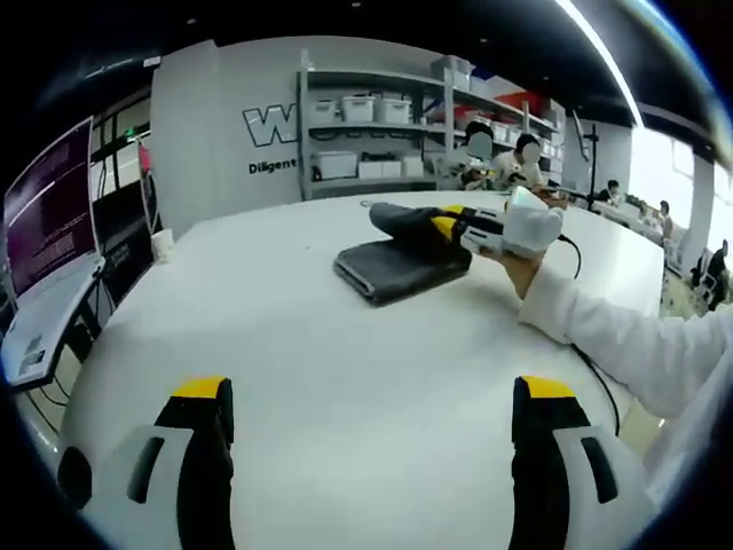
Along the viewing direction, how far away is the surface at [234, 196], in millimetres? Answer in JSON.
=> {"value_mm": 2271}
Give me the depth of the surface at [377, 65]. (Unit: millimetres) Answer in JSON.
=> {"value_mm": 2120}
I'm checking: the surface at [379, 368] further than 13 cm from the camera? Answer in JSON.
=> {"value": true}
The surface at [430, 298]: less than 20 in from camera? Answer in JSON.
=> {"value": true}
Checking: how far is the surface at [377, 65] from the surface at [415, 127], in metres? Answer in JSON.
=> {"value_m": 1.129}
